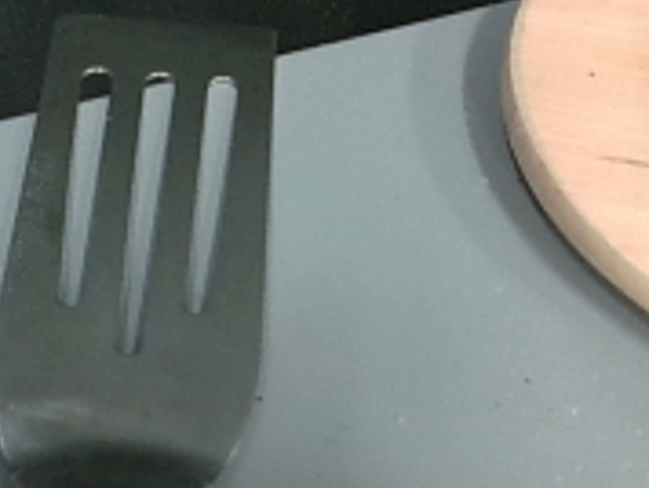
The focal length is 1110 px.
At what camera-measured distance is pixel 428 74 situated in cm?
21.2

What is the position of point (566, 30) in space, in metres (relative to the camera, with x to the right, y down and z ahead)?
(0.043, -0.038, 0.202)

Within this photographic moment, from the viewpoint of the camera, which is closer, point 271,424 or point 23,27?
point 271,424

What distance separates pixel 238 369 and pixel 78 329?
0.087 ft

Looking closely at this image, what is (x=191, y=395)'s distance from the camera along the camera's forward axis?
0.17 meters

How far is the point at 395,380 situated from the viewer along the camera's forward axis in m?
0.18

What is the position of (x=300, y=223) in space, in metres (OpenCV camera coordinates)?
(-0.004, -0.004, 0.194)

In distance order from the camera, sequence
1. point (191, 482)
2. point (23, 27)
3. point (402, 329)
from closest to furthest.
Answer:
point (191, 482), point (402, 329), point (23, 27)

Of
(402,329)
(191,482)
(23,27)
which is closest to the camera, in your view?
(191,482)

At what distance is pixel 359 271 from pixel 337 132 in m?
0.03

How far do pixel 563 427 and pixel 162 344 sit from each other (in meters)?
0.07

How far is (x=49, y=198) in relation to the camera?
18.9 cm

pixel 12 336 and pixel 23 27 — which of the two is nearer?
pixel 12 336

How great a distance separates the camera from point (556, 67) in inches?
7.77

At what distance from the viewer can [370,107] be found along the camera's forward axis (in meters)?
0.21

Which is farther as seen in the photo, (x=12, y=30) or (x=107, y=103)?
(x=12, y=30)

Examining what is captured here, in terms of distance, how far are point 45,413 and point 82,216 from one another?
0.04 metres

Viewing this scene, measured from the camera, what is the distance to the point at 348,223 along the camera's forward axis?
0.640 feet

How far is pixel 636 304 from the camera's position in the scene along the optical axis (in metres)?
0.19

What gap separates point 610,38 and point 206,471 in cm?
10.5

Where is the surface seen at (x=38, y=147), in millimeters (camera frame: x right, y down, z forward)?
(-50, -17, 193)

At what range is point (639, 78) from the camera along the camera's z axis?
198 mm

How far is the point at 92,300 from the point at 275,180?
0.04 meters
